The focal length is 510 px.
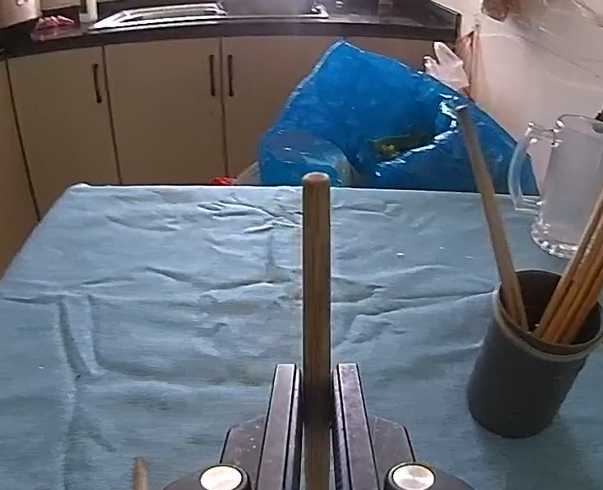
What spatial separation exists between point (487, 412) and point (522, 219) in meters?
0.341

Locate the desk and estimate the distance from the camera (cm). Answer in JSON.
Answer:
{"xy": [158, 339], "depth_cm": 40.9}

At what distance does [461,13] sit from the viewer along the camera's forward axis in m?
1.340

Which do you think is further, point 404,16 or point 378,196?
point 404,16

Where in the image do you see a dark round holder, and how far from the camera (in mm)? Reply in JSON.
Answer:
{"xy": [532, 381], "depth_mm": 297}

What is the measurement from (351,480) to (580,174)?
1.685 feet

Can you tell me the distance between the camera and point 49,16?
1.754 meters

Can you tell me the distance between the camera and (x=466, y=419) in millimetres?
348

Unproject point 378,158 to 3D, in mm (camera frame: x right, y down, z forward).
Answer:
(139, -159, 905)

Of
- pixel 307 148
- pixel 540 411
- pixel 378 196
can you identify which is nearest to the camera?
pixel 540 411

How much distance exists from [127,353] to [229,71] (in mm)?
1220

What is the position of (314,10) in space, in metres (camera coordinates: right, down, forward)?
(0.040, -0.781, 1.553)

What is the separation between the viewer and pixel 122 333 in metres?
0.414

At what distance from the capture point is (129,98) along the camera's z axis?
58.10 inches

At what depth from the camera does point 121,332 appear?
1.358 ft

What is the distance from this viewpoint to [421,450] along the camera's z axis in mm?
326

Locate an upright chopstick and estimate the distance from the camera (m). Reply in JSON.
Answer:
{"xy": [316, 274], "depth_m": 0.102}

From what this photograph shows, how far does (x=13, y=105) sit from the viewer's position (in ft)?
4.772

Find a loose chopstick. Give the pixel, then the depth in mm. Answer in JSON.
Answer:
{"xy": [139, 482], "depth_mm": 293}

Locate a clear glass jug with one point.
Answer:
[569,183]

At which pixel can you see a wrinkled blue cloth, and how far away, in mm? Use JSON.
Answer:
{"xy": [92, 438], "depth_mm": 321}

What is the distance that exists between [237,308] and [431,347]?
0.174 m

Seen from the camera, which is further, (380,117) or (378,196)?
(380,117)
